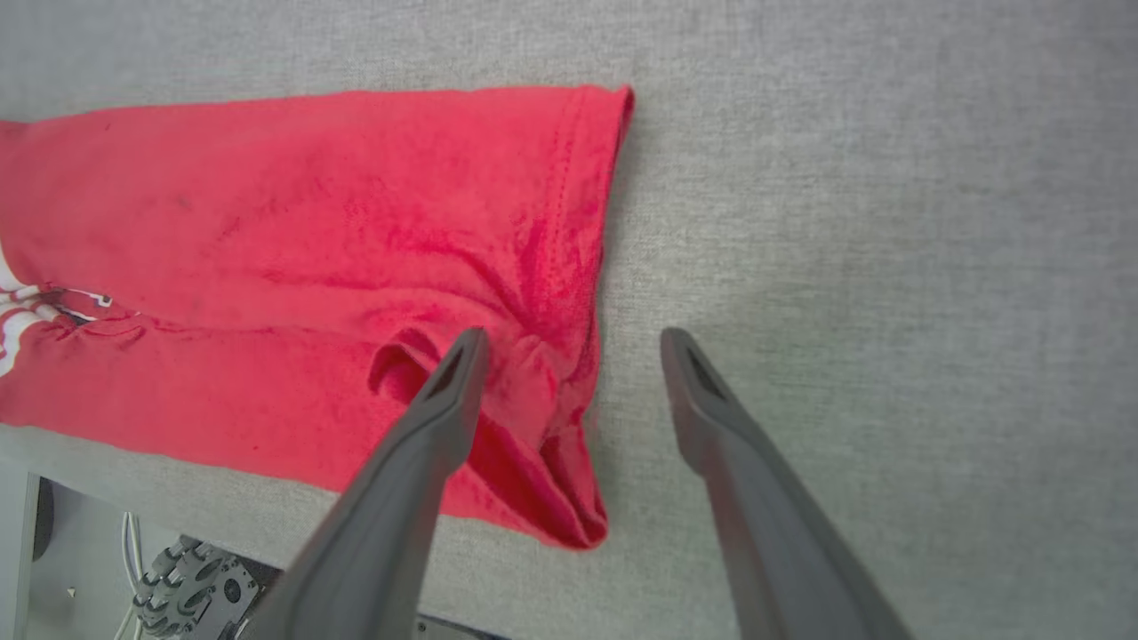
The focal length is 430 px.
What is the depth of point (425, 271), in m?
0.142
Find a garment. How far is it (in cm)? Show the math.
Pixel: (311, 222)
Edges: (307, 483), (316, 97)
Size in the image = √((316 − 307)² + (483 − 97)²) = 386 px
Actual size ≈ 15.3 cm
Distance from the camera = focal length × actual size ÷ size in the image = 430 × 15.3 ÷ 386 = 17.0 cm
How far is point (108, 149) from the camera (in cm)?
19.5
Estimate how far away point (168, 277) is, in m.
0.175
